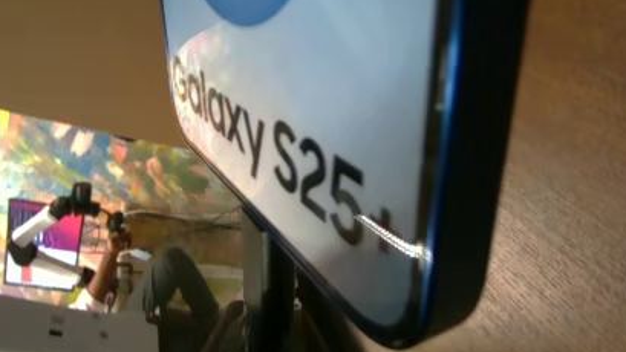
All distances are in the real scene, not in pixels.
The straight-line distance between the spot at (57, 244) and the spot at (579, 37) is 263 cm.
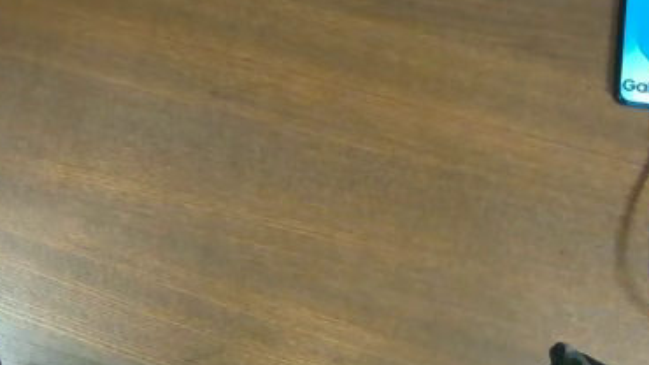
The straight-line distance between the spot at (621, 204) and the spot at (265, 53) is 28 cm.
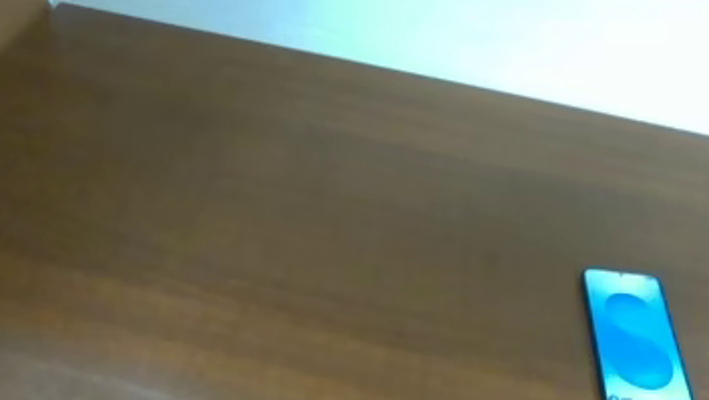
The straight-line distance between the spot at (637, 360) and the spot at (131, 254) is 46 cm.
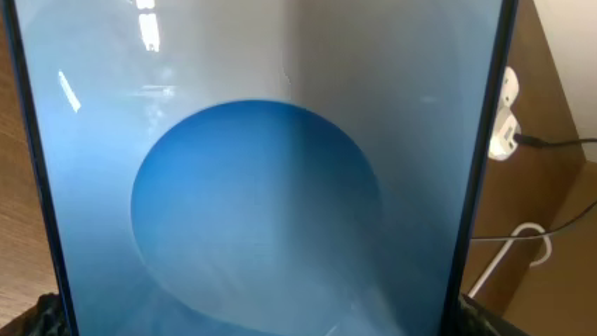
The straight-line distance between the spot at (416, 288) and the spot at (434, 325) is 1 cm.
